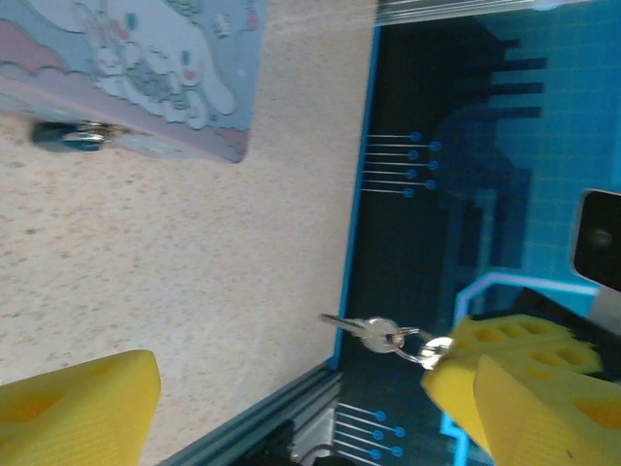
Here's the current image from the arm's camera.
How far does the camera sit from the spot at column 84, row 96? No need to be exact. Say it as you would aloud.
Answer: Fifteen centimetres
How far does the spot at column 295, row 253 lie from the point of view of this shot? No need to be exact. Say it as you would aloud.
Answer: Fifty-one centimetres
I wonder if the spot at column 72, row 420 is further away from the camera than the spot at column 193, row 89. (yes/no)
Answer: No
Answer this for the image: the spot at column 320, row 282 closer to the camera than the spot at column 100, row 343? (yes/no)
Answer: No
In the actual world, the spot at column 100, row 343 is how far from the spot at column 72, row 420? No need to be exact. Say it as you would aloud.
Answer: Twenty-two centimetres
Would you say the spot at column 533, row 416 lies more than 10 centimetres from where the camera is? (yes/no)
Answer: No
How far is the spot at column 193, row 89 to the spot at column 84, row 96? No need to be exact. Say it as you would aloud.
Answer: Seven centimetres
